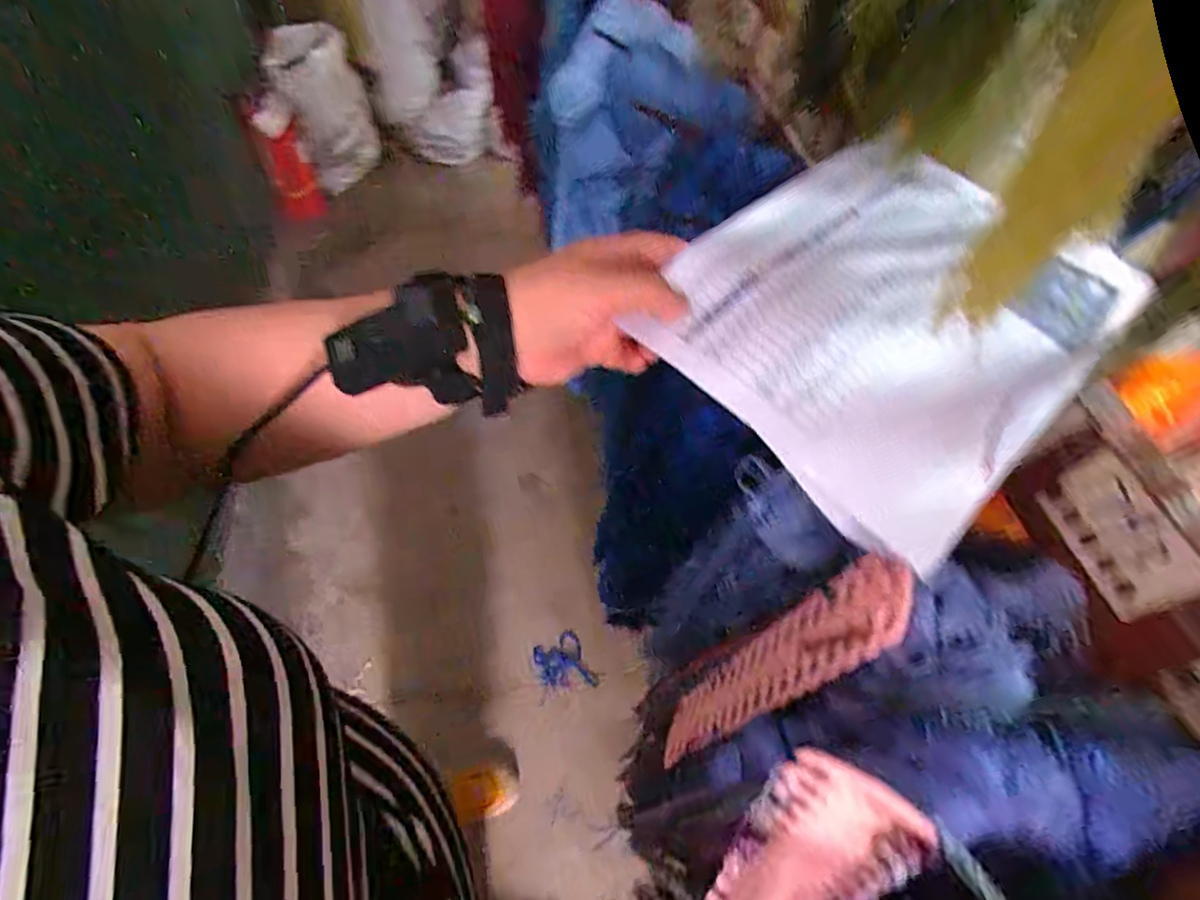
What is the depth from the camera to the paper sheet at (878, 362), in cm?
35.0
